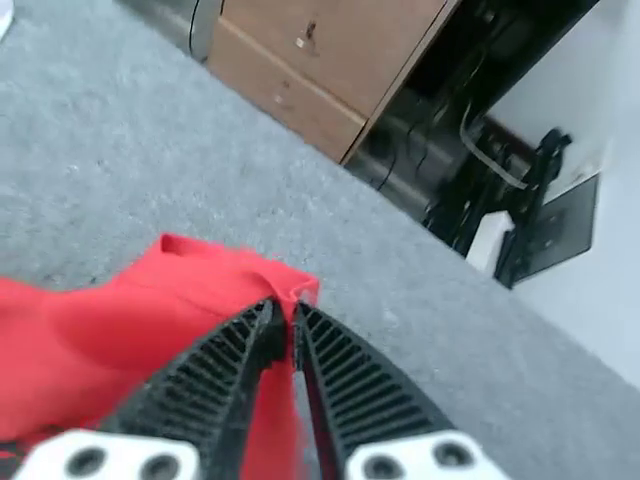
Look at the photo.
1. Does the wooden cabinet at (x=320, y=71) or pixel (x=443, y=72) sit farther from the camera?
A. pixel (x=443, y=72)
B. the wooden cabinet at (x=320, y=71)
A. pixel (x=443, y=72)
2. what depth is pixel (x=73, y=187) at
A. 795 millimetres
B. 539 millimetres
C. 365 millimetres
C. 365 millimetres
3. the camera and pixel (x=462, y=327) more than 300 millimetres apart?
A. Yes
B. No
A. Yes
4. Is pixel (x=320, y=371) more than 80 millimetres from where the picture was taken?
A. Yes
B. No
A. Yes
